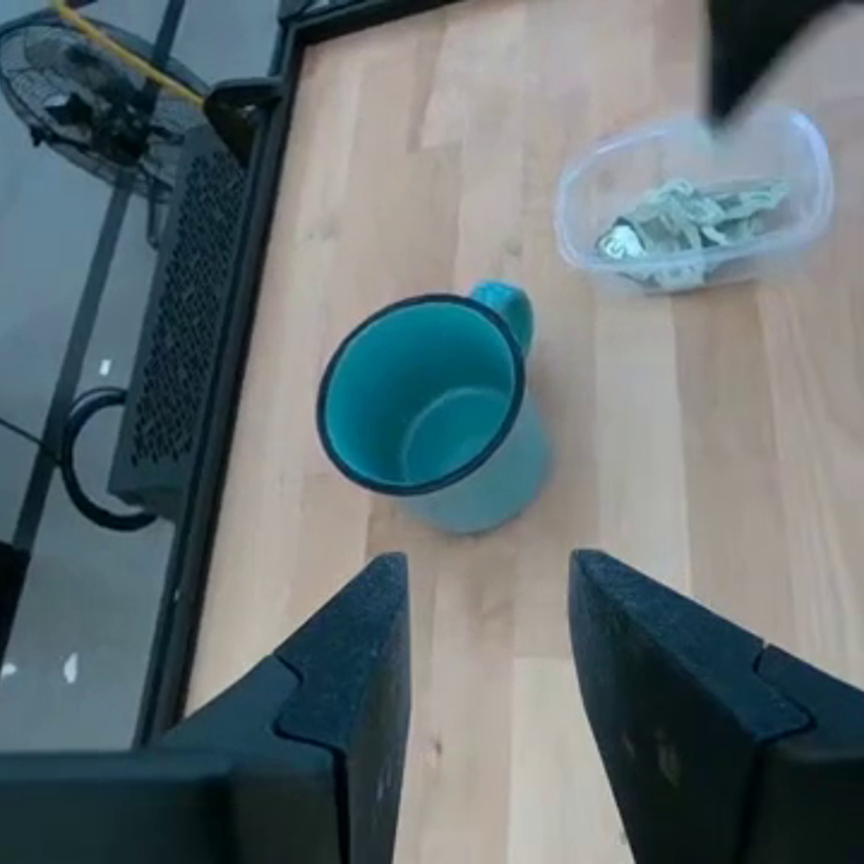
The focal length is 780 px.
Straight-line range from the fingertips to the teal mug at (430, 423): thirty-seven centimetres.
